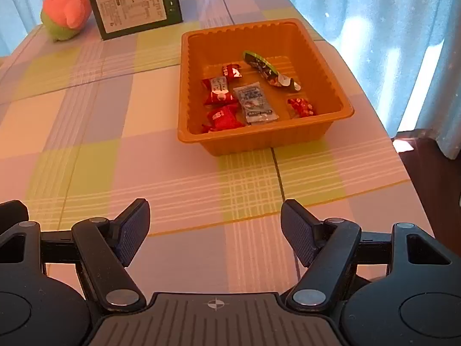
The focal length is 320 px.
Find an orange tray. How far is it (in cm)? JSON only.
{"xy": [283, 42], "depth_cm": 56.8}
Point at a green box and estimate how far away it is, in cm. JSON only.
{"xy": [141, 2], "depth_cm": 68.9}
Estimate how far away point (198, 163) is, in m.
0.43
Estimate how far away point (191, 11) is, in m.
0.78
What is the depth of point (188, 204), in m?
0.39
